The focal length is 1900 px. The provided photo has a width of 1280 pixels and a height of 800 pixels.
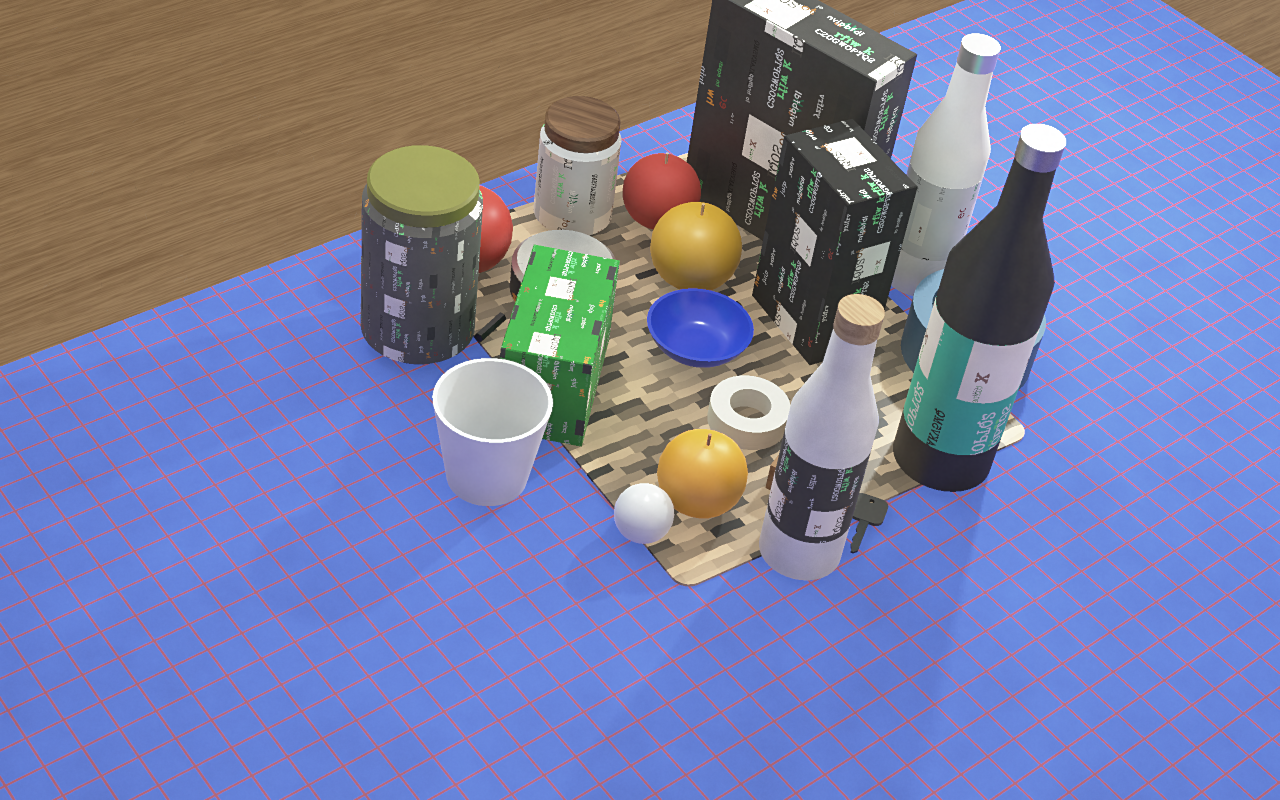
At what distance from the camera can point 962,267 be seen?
4.274 feet

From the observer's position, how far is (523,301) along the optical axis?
4.579 ft

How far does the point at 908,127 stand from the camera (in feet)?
5.769

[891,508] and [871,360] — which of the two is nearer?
[871,360]

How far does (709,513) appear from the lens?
1.351 m

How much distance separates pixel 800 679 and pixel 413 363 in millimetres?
392

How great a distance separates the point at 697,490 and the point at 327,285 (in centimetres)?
37.4

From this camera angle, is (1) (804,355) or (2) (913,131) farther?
(2) (913,131)

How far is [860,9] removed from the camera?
352.3cm

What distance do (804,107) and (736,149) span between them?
0.092 metres

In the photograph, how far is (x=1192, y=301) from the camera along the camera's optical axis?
5.320 feet

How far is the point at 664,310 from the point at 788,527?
0.265 m

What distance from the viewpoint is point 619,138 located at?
154.9cm

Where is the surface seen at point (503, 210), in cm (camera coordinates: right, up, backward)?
(-10.9, 15.1, -151.1)

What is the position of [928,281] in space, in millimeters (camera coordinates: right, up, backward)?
(231, 95, -1522)

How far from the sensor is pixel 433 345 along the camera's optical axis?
143.9cm

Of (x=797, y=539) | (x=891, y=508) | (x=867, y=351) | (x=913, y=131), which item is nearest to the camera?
(x=867, y=351)
